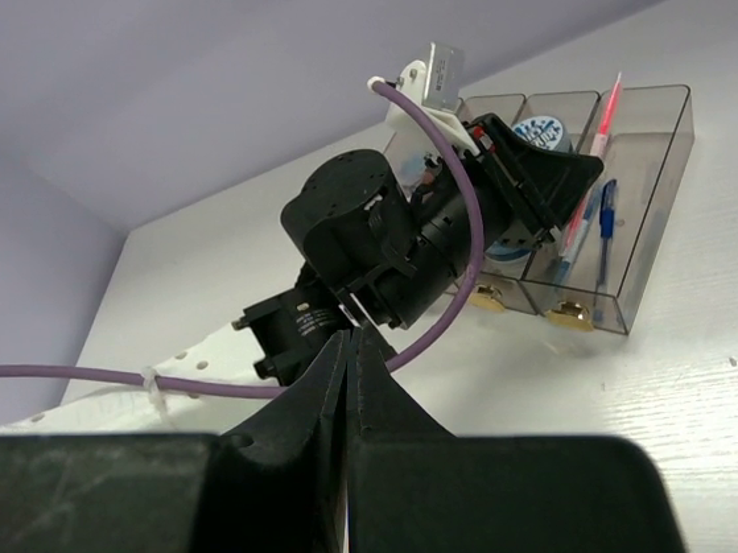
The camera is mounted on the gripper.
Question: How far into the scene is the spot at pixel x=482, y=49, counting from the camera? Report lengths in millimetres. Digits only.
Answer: 695

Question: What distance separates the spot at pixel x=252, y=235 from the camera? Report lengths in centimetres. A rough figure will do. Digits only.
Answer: 80

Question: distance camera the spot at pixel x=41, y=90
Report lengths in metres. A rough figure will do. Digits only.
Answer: 0.78

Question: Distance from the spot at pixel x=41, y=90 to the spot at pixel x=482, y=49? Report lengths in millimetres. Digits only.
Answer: 654

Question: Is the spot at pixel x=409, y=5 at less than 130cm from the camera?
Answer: Yes.

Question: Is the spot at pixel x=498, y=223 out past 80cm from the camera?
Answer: No.

